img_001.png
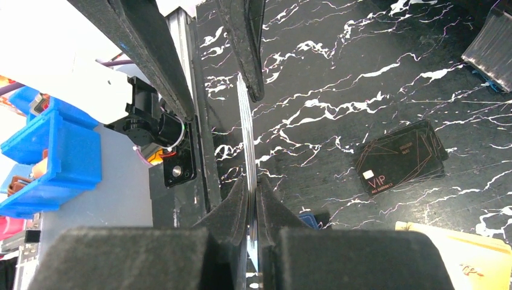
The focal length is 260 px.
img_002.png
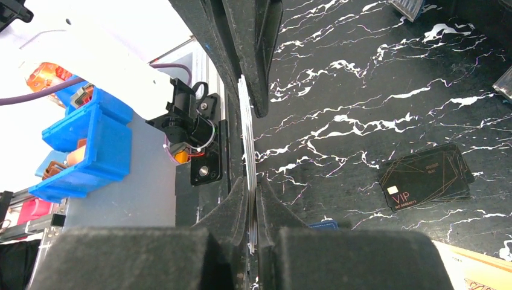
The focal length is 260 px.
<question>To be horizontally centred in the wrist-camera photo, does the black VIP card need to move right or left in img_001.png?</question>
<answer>Left.</answer>
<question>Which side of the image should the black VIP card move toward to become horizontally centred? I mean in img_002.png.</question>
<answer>Left.</answer>
